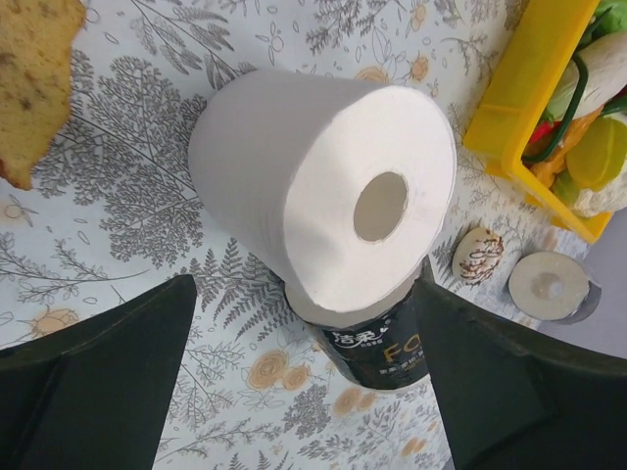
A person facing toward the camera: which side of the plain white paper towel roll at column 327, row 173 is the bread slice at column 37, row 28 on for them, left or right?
Right.

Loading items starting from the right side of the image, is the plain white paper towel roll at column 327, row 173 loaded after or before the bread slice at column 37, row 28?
Before.

